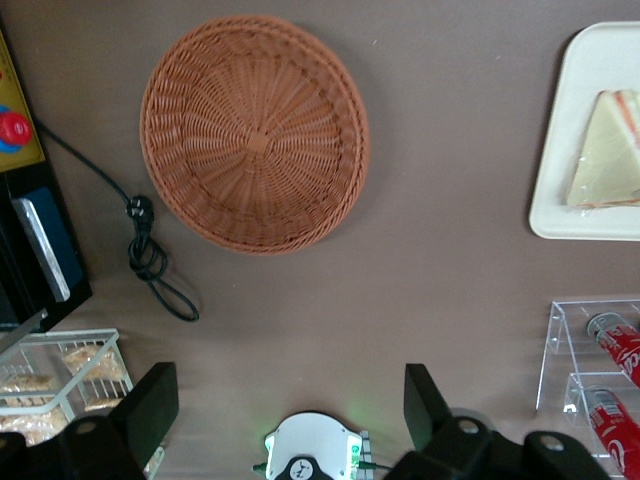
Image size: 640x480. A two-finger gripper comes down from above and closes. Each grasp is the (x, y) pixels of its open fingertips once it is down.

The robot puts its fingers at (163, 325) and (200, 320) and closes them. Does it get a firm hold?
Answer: No

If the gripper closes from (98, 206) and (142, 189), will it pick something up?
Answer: No

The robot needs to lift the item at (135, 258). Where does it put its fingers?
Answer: [[129, 230], [166, 243]]

